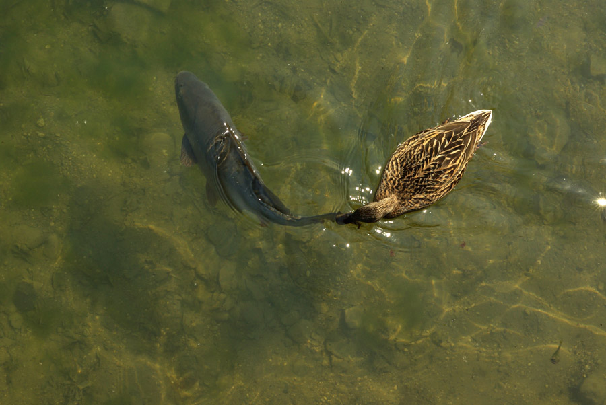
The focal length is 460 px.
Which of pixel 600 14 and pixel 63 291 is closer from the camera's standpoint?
pixel 63 291

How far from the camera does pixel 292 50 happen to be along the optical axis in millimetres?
7270

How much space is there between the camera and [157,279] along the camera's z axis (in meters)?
6.36

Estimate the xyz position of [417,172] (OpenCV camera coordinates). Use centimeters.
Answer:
(152, -40, 614)

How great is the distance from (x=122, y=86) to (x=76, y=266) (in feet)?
8.92

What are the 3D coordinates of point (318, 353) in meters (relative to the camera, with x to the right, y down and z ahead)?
(0.21, 2.02, 6.21)

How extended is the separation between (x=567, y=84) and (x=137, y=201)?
683cm

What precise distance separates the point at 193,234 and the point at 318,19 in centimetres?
393

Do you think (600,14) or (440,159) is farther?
(600,14)

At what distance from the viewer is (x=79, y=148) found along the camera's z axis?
6723 mm

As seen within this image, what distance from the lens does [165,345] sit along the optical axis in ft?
20.2

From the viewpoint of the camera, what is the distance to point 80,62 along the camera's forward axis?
7.04 m

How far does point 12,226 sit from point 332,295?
451 cm

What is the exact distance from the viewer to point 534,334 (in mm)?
6414

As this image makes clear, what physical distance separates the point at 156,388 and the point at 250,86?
4450 mm

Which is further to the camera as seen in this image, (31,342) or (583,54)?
(583,54)

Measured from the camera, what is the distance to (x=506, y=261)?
663cm

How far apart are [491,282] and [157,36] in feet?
20.3

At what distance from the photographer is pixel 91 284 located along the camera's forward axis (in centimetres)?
628

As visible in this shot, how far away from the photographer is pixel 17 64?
22.7ft

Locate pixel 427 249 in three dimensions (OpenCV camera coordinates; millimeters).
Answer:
(1750, 669, 6547)
